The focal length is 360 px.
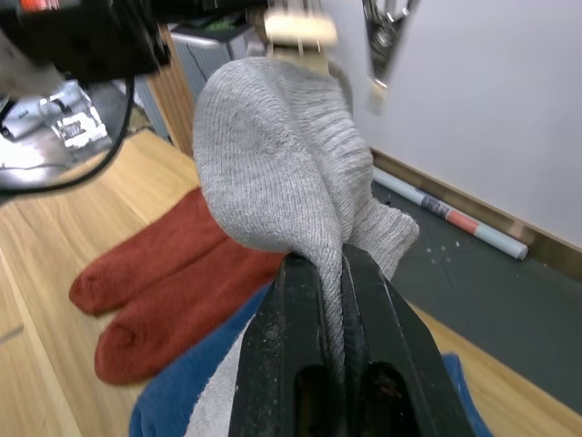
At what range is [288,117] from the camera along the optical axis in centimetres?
10.8

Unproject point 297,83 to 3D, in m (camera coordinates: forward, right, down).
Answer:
(0.128, 0.002, -0.048)

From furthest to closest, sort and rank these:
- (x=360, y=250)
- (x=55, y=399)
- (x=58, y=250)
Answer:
1. (x=58, y=250)
2. (x=55, y=399)
3. (x=360, y=250)

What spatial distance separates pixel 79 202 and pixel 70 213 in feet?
0.064

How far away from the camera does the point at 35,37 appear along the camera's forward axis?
0.386ft

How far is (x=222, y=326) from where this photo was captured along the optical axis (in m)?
0.297

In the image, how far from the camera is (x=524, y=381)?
23.6 centimetres

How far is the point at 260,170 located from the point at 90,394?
27.5 centimetres

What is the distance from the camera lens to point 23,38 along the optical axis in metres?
0.120

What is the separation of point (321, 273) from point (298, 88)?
0.075 m

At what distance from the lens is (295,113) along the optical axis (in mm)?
119

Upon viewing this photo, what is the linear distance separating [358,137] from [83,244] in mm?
386

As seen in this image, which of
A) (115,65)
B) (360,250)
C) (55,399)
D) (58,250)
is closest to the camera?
(360,250)

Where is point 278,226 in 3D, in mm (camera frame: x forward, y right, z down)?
(92, -3, 3)

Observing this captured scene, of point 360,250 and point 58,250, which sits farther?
point 58,250

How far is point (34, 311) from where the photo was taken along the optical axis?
34.5 cm

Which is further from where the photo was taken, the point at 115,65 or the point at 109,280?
the point at 109,280

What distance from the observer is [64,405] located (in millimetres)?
272

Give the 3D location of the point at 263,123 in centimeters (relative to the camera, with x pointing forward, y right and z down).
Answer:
(10.6, -0.9, -2.8)

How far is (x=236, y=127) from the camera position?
108 millimetres

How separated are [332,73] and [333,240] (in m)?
0.081

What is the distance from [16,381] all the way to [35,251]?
0.162 meters

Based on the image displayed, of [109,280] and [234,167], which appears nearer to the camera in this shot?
[234,167]
